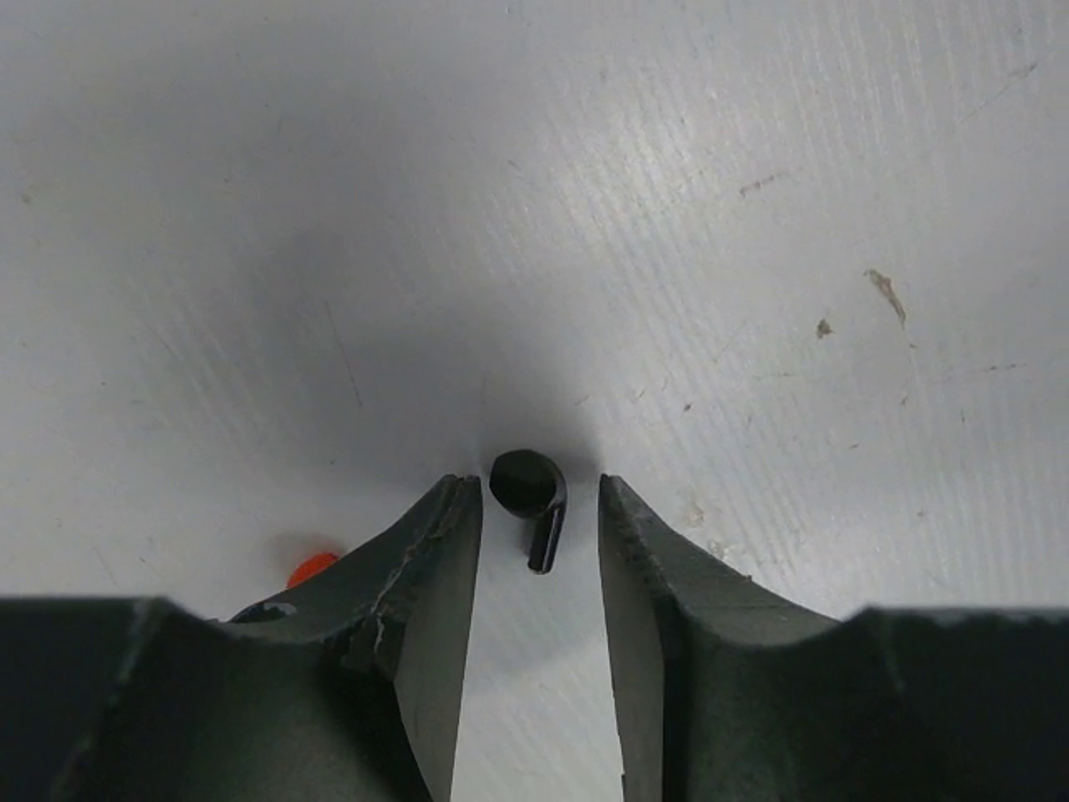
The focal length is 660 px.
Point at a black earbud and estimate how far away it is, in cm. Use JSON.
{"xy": [528, 485], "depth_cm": 15.2}
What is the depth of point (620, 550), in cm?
10.3
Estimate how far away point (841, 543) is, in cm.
16.9
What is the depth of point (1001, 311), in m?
0.151
